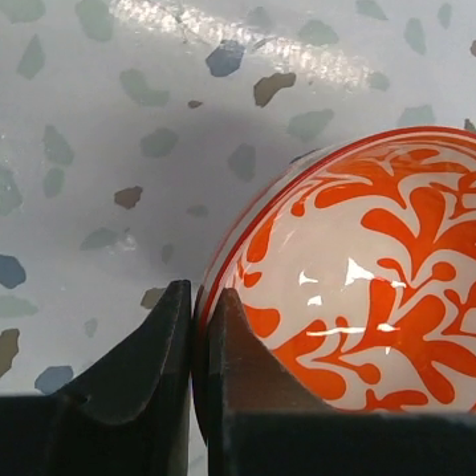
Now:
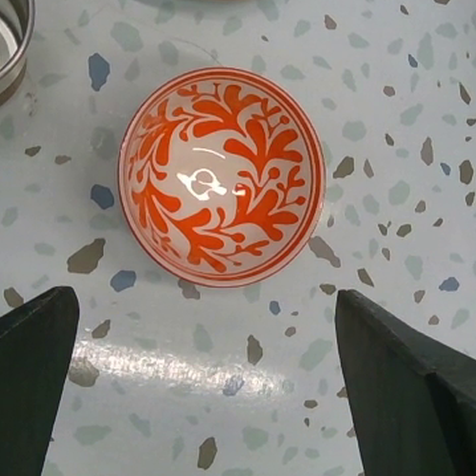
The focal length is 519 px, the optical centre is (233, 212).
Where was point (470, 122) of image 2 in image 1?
out of view
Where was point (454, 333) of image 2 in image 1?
out of view
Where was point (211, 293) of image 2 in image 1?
hidden
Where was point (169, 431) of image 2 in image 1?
out of view
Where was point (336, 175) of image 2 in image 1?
hidden
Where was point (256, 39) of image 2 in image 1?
out of view
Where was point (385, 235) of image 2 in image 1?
hidden
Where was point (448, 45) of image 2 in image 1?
out of view
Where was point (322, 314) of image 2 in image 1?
hidden
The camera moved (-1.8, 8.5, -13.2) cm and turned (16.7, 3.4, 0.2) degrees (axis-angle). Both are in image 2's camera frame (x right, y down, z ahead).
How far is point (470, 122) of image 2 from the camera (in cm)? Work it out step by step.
Match in image 1: out of view, so can't triangulate
Estimated depth: about 40.2 cm
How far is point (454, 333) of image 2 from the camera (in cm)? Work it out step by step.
Match in image 1: out of view, so can't triangulate
Estimated depth: about 39.8 cm
